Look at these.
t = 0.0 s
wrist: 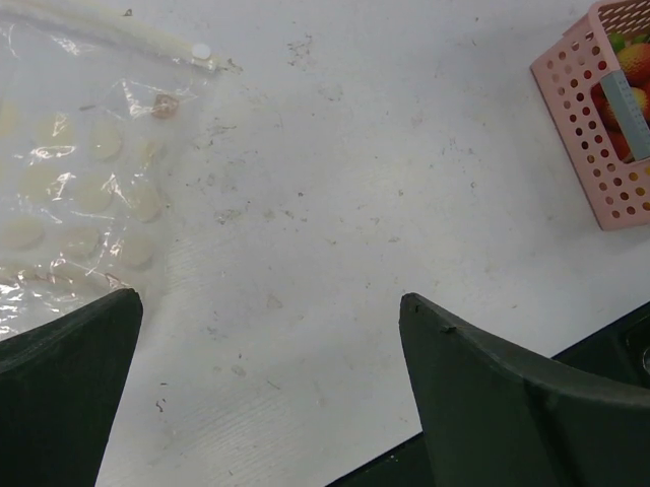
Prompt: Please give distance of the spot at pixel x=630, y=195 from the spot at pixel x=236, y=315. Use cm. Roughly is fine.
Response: Going straight from the spot at pixel x=630, y=195 to the spot at pixel x=236, y=315 covers 37 cm.

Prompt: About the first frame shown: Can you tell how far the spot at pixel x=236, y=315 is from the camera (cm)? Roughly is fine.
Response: The distance from the camera to the spot at pixel x=236, y=315 comes out to 34 cm.

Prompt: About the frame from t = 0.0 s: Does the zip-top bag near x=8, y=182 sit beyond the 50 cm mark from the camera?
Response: No.

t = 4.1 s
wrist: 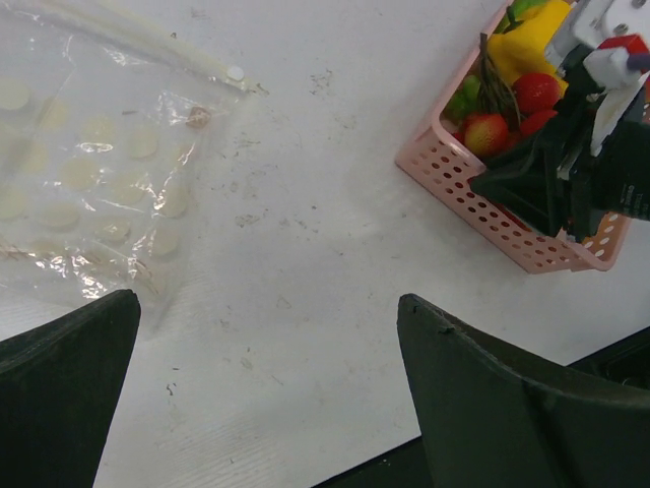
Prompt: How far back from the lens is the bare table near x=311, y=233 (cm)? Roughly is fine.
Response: The range from the camera to the bare table near x=311, y=233 is 40 cm.

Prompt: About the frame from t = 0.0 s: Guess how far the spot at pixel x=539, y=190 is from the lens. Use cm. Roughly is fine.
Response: The estimated depth of the spot at pixel x=539, y=190 from the camera is 46 cm.

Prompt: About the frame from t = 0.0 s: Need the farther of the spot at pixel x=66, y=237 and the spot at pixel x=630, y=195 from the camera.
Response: Depth comparison of the spot at pixel x=66, y=237 and the spot at pixel x=630, y=195: the farther is the spot at pixel x=630, y=195.

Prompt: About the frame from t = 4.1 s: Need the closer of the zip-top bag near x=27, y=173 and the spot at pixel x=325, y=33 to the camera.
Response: From the camera's viewpoint, the closer of the zip-top bag near x=27, y=173 and the spot at pixel x=325, y=33 is the zip-top bag near x=27, y=173.

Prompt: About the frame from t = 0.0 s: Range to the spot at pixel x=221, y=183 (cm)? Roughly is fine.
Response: Along the camera's viewing axis, the spot at pixel x=221, y=183 is 36 cm out.

